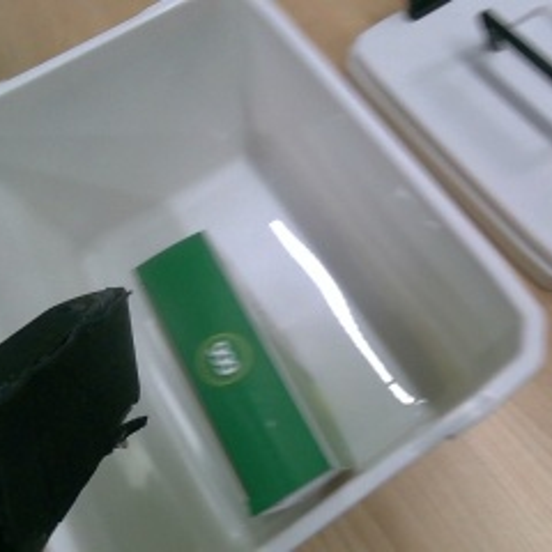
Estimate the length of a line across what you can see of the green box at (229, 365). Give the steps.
Actual size ≈ 14.5 cm
Opposite edges: (170, 246), (293, 493)
Size in pixels = √((293 − 170)² + (493 − 246)²) = 276 px
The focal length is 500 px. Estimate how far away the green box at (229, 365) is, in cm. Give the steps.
Distance = focal length × actual size ÷ size in pixels = 500 × 14.5 ÷ 276 = 26.3 cm
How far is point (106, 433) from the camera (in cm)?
8.0
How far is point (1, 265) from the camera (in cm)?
22.6
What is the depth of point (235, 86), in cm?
30.5
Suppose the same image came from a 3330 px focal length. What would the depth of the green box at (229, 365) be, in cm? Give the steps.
Distance = focal length × actual size ÷ size in pixels = 3330 × 14.5 ÷ 276 = 174.9 cm
